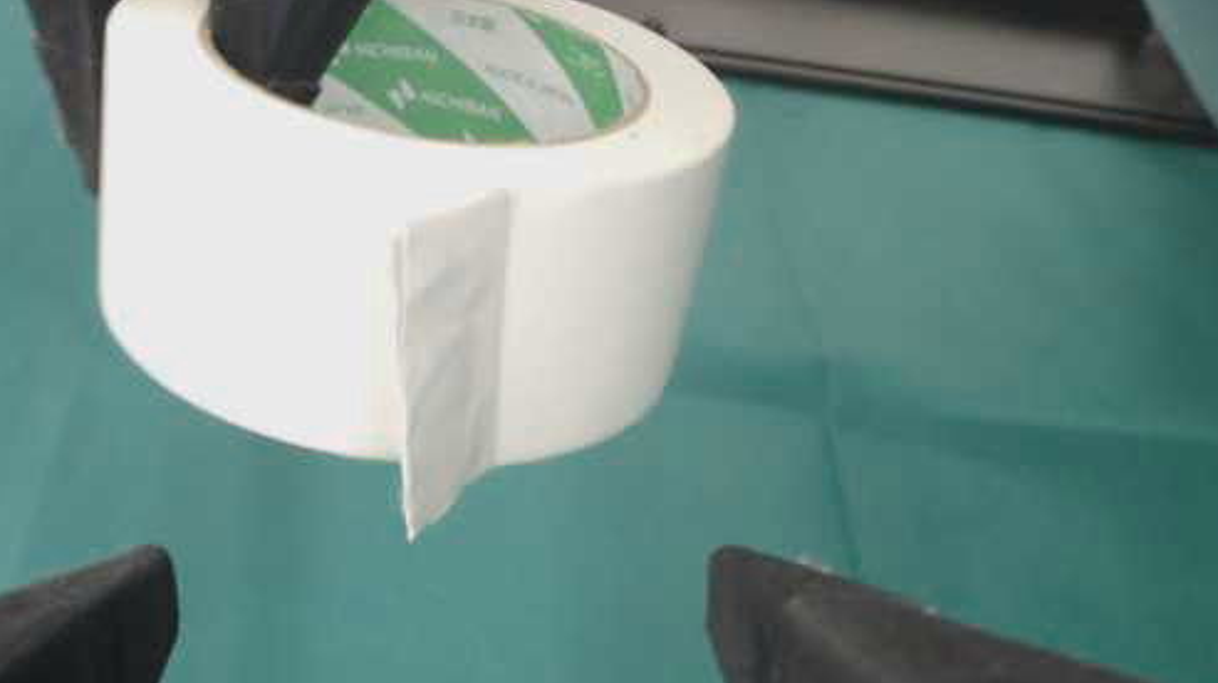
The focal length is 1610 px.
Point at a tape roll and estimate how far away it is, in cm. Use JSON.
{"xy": [429, 270], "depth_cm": 22.1}
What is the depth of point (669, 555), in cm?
47.5
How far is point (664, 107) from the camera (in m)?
0.259
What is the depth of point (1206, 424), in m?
0.565
